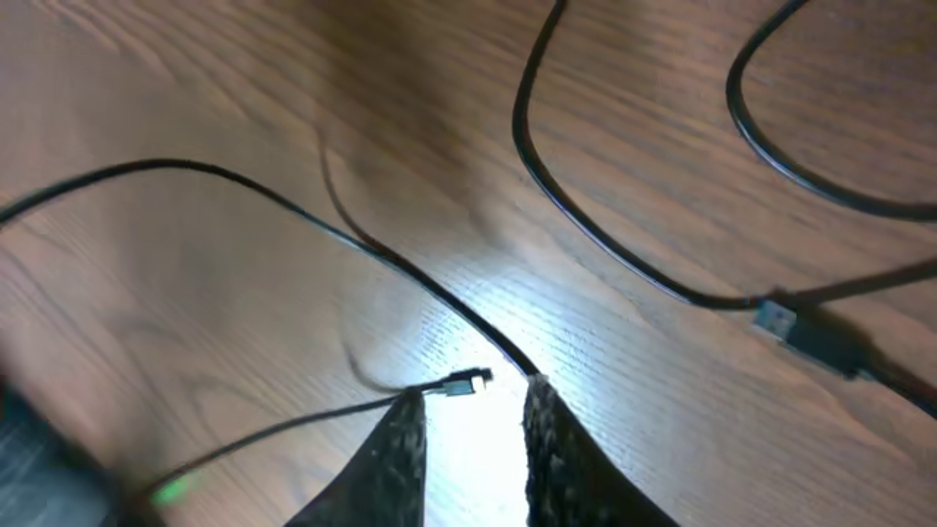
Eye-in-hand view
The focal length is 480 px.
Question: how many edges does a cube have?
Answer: 12 edges

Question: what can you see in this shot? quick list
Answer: Several cables, two of them with visible connectors, a wooden surface, dark gripper fingertips and a blurry dark object at the lower left.

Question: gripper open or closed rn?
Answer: Open

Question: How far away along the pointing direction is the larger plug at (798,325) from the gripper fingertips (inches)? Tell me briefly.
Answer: 3.7 inches.

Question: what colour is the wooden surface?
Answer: The wooden surface is brown.

